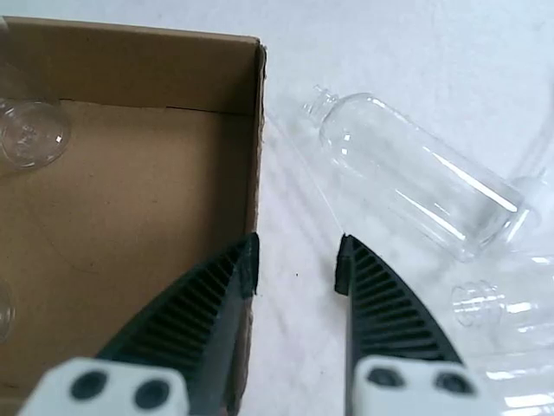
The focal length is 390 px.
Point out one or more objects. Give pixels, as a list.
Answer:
- clear bottle (415,178)

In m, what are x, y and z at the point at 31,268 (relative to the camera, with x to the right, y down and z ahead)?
(-0.118, 0.028, 0.182)

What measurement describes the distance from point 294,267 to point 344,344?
4.2cm

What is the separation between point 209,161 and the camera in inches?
8.41

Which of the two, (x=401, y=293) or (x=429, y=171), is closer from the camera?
(x=401, y=293)

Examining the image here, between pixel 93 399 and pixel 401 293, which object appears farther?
pixel 401 293

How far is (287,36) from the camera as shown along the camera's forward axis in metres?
0.262

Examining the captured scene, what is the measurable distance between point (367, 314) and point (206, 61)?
0.143 metres

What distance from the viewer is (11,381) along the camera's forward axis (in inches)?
6.34

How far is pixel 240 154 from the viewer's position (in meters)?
0.217

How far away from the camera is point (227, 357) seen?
0.105 meters

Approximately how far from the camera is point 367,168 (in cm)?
22.2

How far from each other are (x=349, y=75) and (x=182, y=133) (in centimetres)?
11.3

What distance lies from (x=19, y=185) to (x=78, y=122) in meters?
0.045

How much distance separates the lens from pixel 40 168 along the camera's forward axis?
8.00 inches

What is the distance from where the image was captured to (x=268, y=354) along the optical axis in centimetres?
17.6

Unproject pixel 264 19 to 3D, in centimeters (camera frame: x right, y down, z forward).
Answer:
(-1.4, -12.9, 26.8)

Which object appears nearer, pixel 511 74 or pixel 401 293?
pixel 401 293
